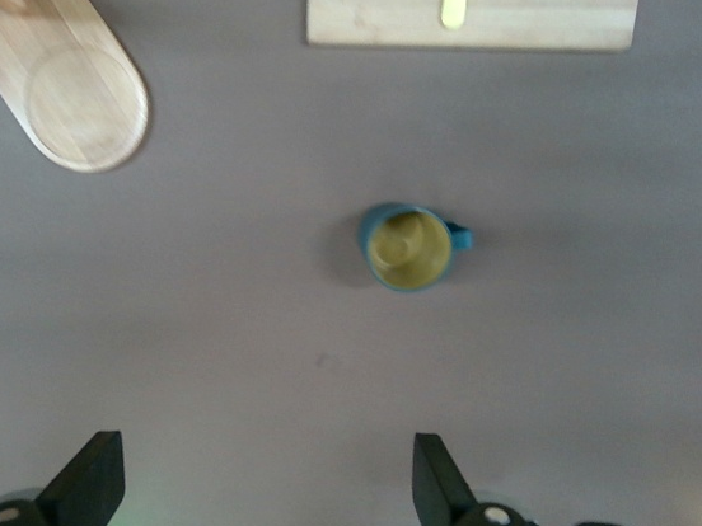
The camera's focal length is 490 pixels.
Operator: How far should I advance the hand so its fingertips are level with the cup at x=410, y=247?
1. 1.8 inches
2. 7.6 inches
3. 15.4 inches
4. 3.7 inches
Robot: 3
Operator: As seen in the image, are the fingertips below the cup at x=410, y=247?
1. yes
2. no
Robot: 1
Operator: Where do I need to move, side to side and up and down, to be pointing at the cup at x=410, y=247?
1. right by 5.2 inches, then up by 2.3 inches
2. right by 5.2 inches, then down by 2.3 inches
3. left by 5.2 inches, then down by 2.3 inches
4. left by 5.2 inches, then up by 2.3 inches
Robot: 1
